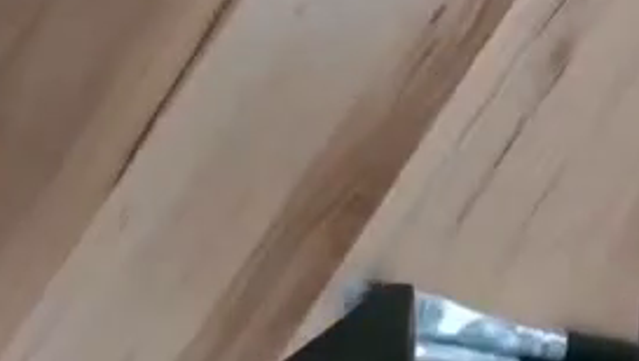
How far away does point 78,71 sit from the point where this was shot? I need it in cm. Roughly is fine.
14

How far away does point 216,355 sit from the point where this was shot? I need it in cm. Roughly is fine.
15

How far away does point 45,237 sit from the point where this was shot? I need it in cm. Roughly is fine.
14

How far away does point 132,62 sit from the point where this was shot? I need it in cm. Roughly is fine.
14

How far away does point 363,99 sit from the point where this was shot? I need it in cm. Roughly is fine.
15

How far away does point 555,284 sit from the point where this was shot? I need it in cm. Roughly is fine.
17

